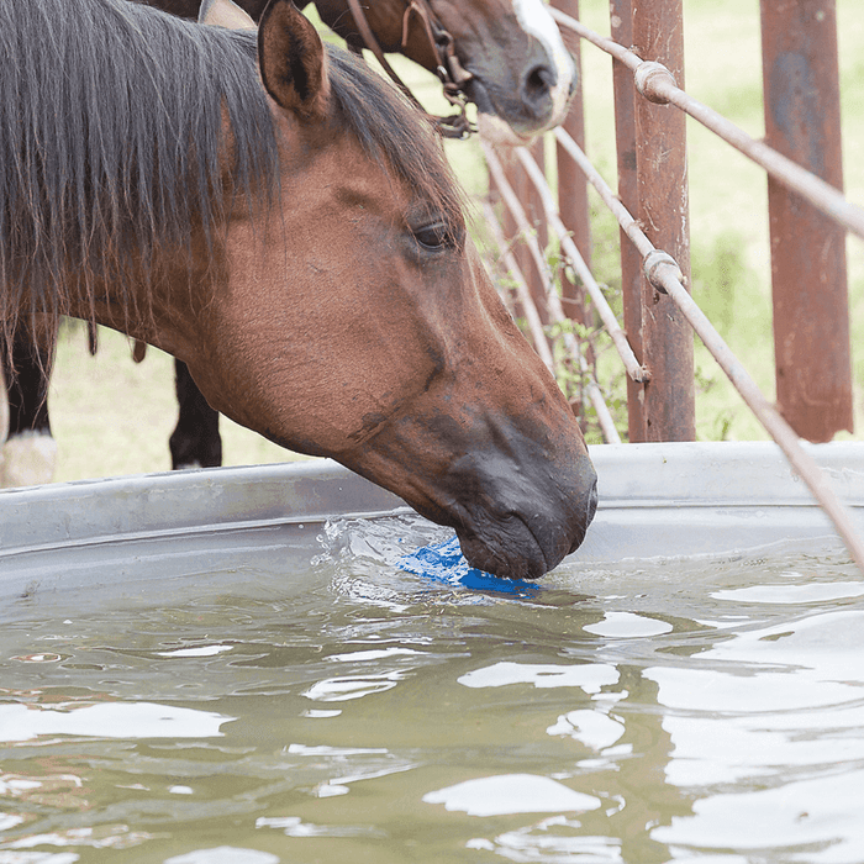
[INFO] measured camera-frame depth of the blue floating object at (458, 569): 60 in
